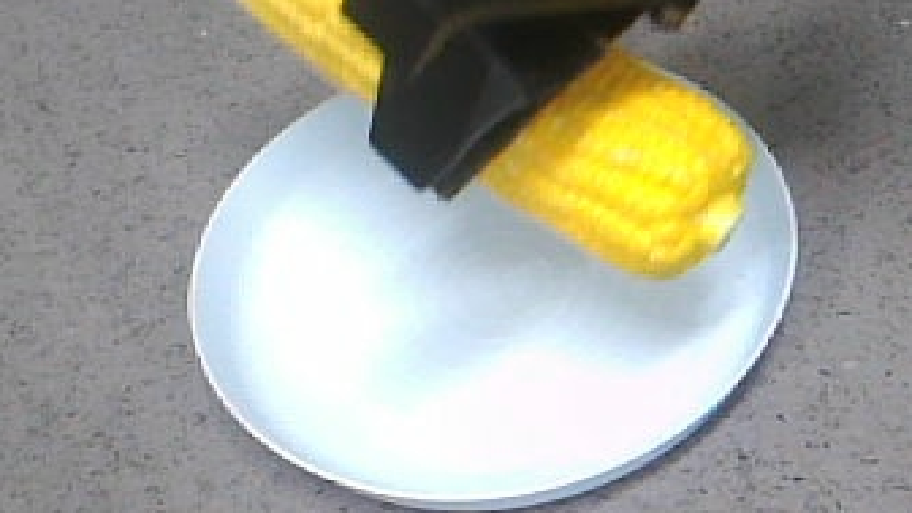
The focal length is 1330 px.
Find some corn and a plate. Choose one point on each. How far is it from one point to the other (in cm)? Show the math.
Corn: pixel (633, 161), depth ≈ 34.4 cm
Plate: pixel (427, 351), depth ≈ 40.0 cm
Offset in the image plane ≈ 7.7 cm
Depth offset = 40.0 - 34.4 = 5.6 cm
Distance = √(offset in the image plane² + depth offset²) = √(7.7² + 5.6²) = 9.5 cm
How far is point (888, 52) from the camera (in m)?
0.47
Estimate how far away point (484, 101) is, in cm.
30.6
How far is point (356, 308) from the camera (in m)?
0.41
